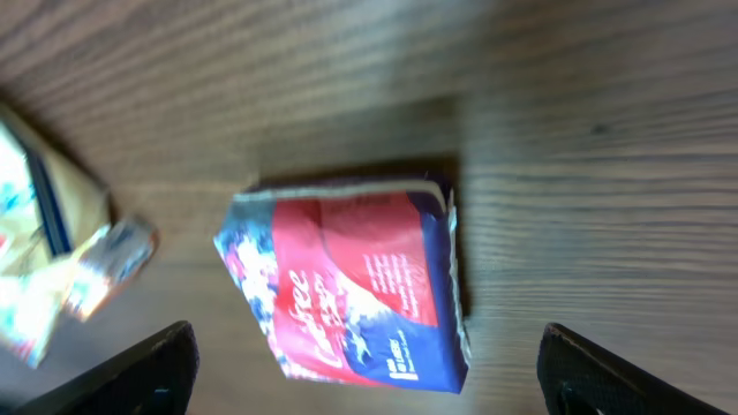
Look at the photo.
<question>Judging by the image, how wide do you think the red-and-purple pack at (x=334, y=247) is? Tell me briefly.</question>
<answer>For the red-and-purple pack at (x=334, y=247), the width is 11.3 cm.</answer>
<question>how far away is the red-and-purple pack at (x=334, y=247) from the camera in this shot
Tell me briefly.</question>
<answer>In camera coordinates, the red-and-purple pack at (x=334, y=247) has a depth of 17.0 cm.</answer>
